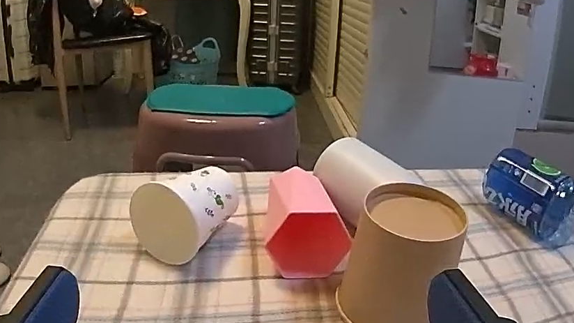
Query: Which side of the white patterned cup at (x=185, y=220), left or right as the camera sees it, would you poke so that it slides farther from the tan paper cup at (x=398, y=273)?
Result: right
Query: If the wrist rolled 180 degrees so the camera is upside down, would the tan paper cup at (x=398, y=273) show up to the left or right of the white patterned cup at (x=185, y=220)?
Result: left
